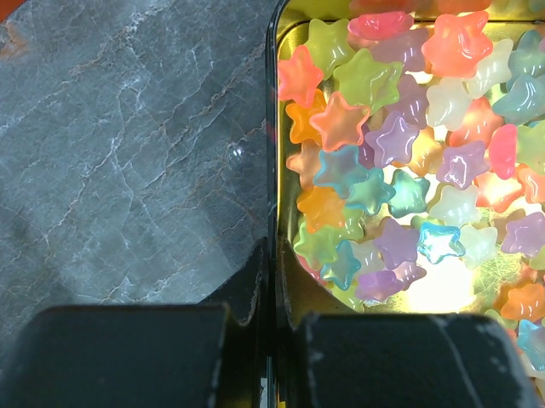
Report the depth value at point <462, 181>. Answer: 13.2 cm.
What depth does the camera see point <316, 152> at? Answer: Somewhere near 13.0 cm.
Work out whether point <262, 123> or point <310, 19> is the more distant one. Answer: Point <262, 123> is more distant.
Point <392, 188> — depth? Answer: I'd estimate 13.2 cm.
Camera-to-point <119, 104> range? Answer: I'd say 14.2 cm.
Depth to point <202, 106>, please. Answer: I'd estimate 14.1 cm.
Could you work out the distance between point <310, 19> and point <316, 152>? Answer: Approximately 4.9 cm.
